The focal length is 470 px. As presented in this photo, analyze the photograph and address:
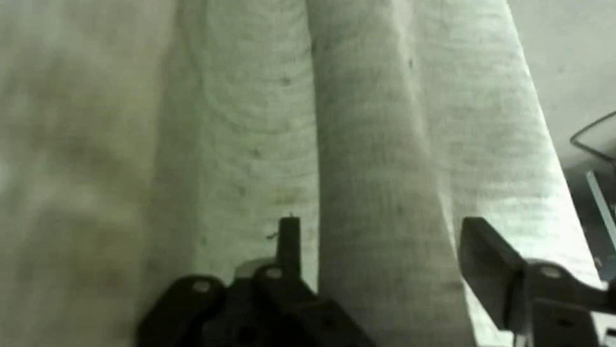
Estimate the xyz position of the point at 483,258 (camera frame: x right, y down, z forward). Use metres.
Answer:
(0.056, 0.027, 0.152)

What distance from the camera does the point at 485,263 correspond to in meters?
0.149

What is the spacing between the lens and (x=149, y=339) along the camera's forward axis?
9.5 cm

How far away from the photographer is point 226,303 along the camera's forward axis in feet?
0.380

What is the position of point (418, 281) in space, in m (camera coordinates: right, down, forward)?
(0.034, 0.033, 0.143)

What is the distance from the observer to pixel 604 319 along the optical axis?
0.114 metres

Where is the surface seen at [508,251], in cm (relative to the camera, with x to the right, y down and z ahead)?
(5.9, 2.3, 13.9)

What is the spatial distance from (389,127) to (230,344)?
0.094 metres

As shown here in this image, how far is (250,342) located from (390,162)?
0.078 m

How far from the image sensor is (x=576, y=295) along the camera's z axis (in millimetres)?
116

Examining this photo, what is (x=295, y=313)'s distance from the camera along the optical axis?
0.098 metres

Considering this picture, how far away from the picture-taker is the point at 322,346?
0.088 m

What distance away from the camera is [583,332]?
9.4cm

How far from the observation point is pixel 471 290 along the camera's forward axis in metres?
0.161

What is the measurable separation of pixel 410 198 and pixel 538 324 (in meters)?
0.066
